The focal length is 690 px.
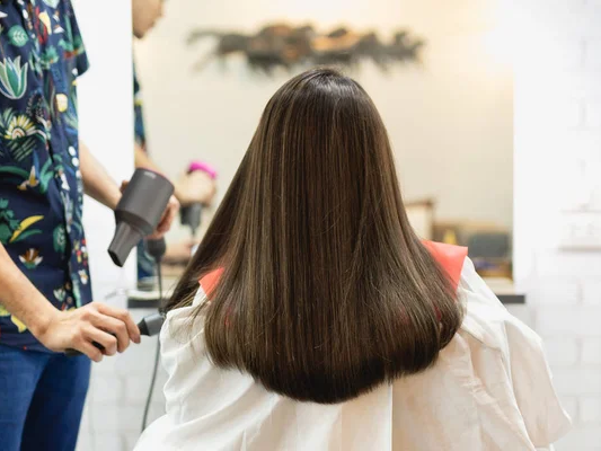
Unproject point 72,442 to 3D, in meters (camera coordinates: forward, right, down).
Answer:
(1.38, -0.45, 0.43)

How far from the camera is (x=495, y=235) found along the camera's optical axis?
211 centimetres

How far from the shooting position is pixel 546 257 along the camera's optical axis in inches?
83.0

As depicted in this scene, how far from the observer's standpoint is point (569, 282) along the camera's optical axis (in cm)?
211

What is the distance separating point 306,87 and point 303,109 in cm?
3

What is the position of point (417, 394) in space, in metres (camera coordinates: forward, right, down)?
(0.96, 0.16, 0.23)

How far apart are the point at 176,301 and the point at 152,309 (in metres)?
0.95

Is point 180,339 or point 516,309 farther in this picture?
point 516,309

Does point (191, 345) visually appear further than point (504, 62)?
No

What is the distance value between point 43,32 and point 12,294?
515 millimetres

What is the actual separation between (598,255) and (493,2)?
32.6 inches

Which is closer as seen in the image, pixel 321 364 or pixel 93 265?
pixel 321 364

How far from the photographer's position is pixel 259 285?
94cm

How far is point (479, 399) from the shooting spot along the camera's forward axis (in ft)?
3.10

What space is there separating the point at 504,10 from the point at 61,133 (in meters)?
1.38

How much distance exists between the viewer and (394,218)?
0.96 meters

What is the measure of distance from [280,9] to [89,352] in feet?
4.43

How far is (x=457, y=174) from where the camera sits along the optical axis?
2.11m

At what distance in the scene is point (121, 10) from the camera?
6.82ft

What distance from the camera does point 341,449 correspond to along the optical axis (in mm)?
912

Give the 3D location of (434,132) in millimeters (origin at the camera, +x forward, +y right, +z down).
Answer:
(2110, 410, -284)
